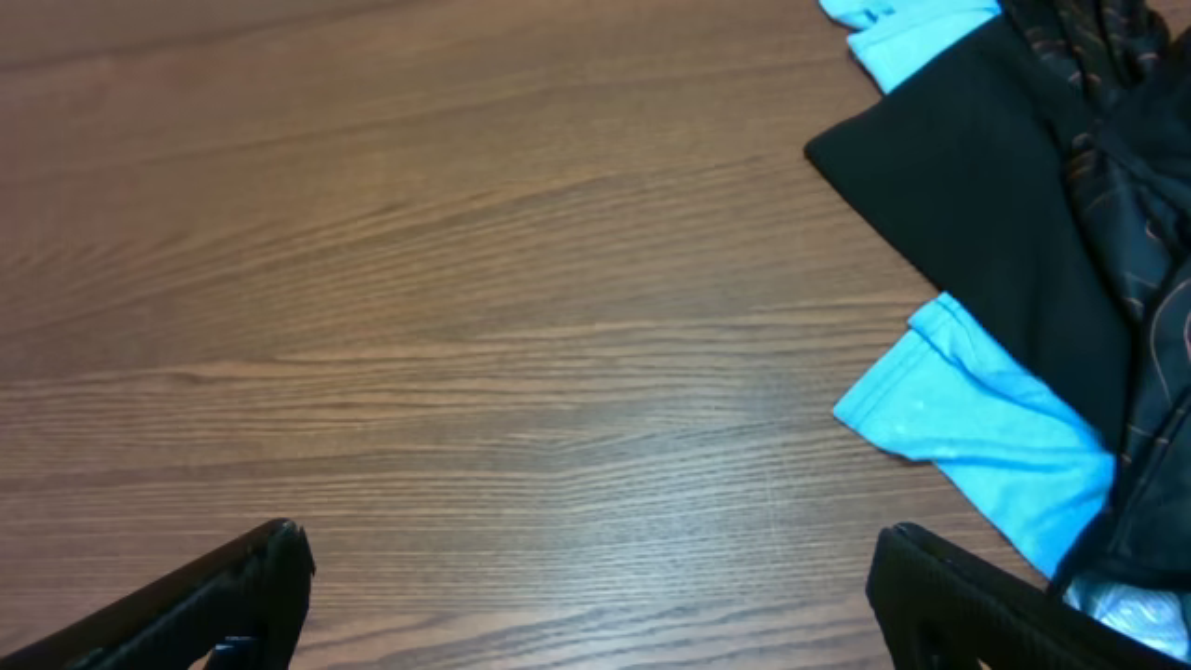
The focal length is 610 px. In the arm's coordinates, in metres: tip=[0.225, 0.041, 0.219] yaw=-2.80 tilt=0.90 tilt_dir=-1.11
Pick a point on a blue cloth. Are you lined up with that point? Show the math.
Blue cloth: at (950, 406)
Spot straight below the gripper: (660, 609)
Offset right in the picture ≈ 0.158 m
Offset up in the picture ≈ 0.099 m
Picture right, in the arm's axes = (cos(yaw), sin(yaw)) = (cos(-2.80), sin(-2.80)) = (-0.942, -0.335)
Picture up, in the arm's axes = (-sin(yaw), cos(yaw)) = (0.335, -0.942)
Move = offset right × picture right + offset up × picture up = 0.158 × (-0.942, -0.335) + 0.099 × (0.335, -0.942) = (-0.116, -0.146) m
Goal = tip + move = (0.225, 0.041) + (-0.116, -0.146) = (0.109, -0.105) m
Distance to move = √((-0.116)² + (-0.146)²) = 0.186 m
Lined up (within 0.02 m)? 0.186 ≥ 0.02, so no
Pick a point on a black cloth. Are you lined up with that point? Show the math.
Black cloth: at (940, 164)
Spot straight below the gripper: (660, 609)
Offset right in the picture ≈ 0.187 m
Offset up in the picture ≈ 0.254 m
Picture right, in the arm's axes = (cos(yaw), sin(yaw)) = (cos(-2.80), sin(-2.80)) = (-0.942, -0.335)
Picture up, in the arm's axes = (-sin(yaw), cos(yaw)) = (0.335, -0.942)
Move = offset right × picture right + offset up × picture up = 0.187 × (-0.942, -0.335) + 0.254 × (0.335, -0.942) = (-0.091, -0.302) m
Goal = tip + move = (0.225, 0.041) + (-0.091, -0.302) = (0.134, -0.261) m
Distance to move = √((-0.091)² + (-0.302)²) = 0.315 m
Lined up (within 0.02 m)? 0.315 ≥ 0.02, so no
